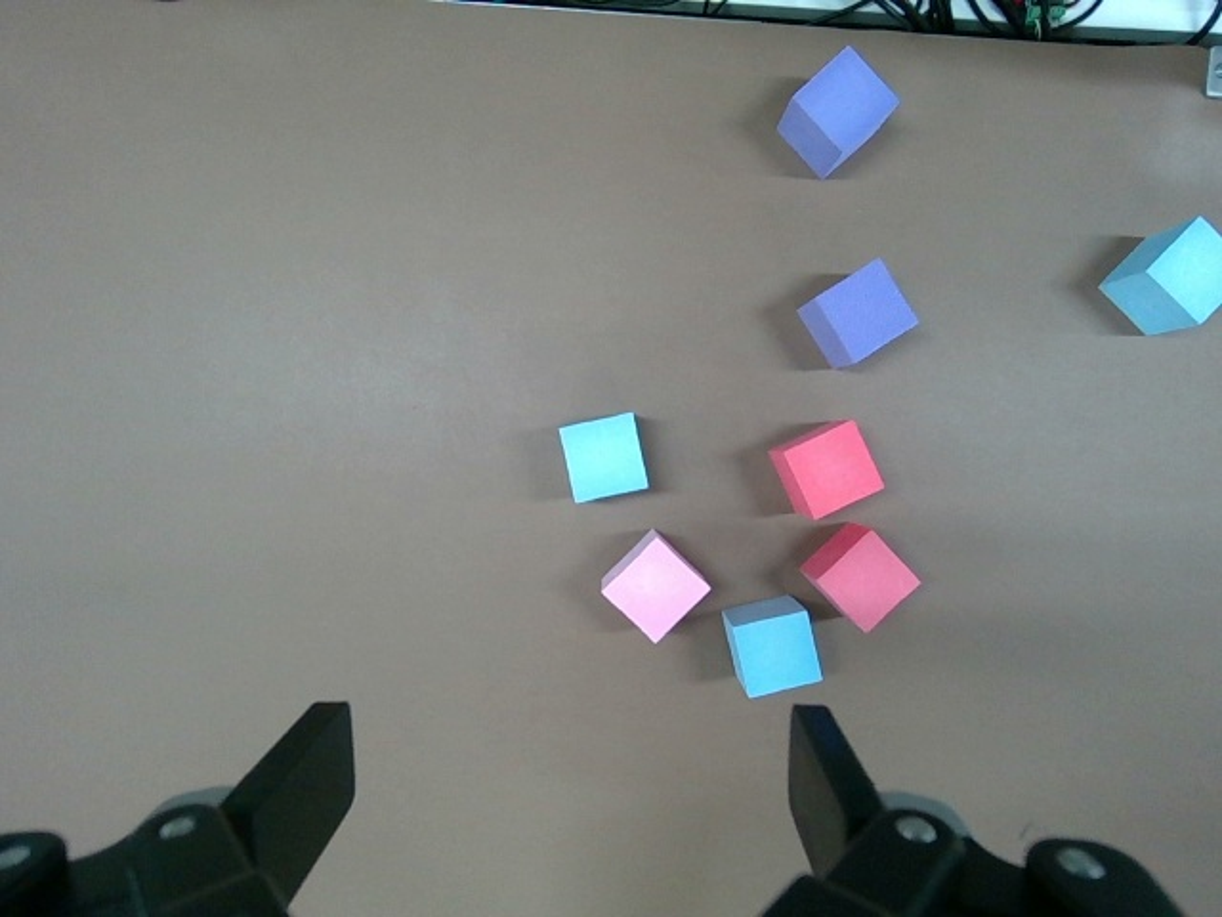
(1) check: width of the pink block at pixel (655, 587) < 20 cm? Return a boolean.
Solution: True
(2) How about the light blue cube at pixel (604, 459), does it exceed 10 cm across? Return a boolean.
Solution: False
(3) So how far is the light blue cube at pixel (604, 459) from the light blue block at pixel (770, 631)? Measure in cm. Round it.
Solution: 19
